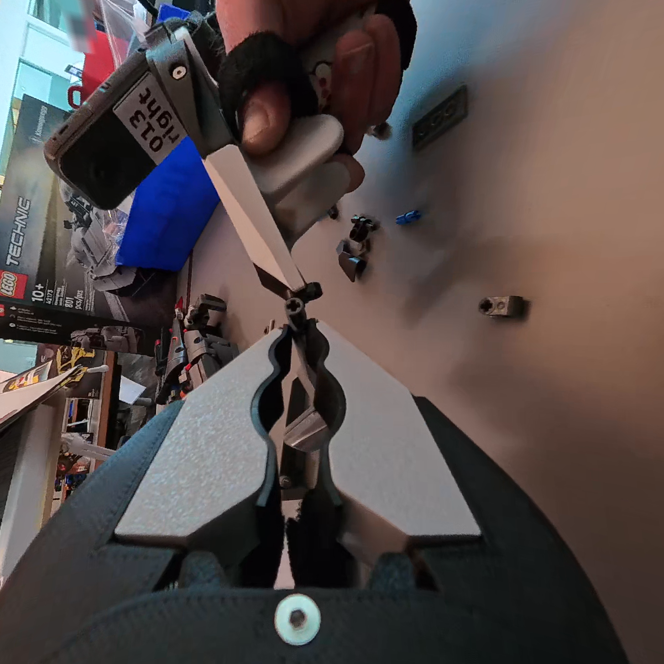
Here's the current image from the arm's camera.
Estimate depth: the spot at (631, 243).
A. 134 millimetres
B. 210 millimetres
A. 134 millimetres
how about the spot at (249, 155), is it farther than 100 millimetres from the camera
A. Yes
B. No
A. Yes
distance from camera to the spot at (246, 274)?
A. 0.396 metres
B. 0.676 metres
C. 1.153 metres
A. 0.396 metres
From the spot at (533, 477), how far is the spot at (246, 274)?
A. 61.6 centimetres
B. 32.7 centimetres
B. 32.7 centimetres
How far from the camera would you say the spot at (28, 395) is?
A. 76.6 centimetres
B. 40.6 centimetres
B. 40.6 centimetres
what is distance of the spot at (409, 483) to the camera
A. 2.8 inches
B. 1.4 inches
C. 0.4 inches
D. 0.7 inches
A. 2.8 inches
